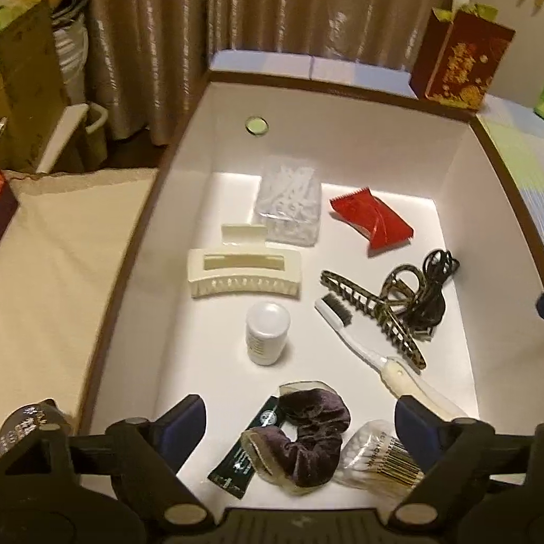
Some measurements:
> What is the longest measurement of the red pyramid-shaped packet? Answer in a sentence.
I'd guess 6 centimeters.
